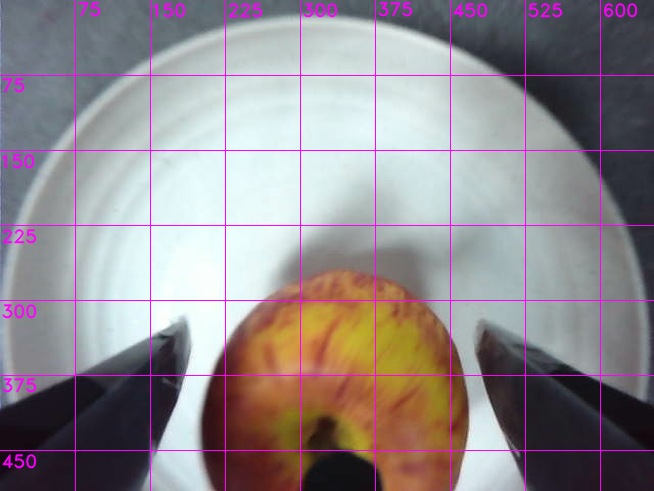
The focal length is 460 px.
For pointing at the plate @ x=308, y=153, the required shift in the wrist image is up.
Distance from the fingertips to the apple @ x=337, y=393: 3.8 cm.
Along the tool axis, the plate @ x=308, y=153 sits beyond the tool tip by 4.4 cm.
